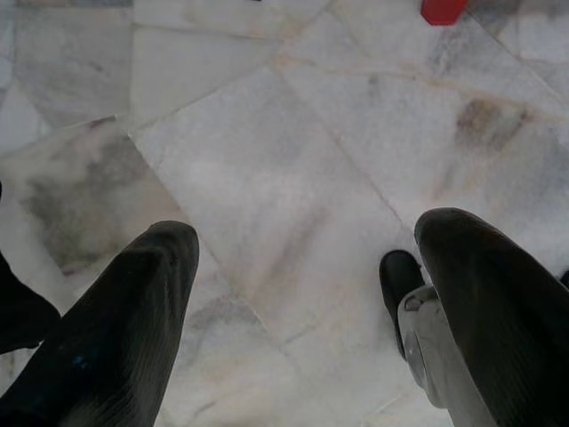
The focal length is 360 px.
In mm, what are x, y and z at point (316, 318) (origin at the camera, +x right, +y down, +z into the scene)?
(52, 185, 657)

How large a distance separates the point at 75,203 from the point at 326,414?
25.93 inches

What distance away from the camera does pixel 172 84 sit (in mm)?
736

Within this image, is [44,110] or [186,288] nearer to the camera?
[186,288]

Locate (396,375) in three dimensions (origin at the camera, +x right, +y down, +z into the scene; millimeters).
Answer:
(189, 278, 629)

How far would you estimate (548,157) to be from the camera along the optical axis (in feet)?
1.989

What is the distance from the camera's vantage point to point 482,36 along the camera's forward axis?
2.073 feet

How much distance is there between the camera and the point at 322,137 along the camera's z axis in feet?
2.206

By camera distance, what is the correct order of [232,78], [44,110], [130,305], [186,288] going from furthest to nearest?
[44,110], [232,78], [186,288], [130,305]

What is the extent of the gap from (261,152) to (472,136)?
1.230 ft

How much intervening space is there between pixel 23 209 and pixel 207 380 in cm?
55.6

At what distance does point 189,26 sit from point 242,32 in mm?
115

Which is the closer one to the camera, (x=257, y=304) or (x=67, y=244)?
(x=257, y=304)

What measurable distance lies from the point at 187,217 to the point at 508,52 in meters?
0.653

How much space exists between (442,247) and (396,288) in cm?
53.6

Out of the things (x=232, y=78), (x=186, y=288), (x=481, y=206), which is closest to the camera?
(x=186, y=288)

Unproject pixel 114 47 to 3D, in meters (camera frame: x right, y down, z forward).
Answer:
(-0.371, -0.360, 0.775)

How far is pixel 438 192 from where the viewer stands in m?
0.633

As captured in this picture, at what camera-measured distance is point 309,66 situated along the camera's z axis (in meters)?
0.683

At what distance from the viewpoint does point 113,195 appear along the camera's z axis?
2.473 ft

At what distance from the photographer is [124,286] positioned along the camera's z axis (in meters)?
0.065

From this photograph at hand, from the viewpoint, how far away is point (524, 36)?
0.620 meters

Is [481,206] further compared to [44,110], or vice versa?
[44,110]
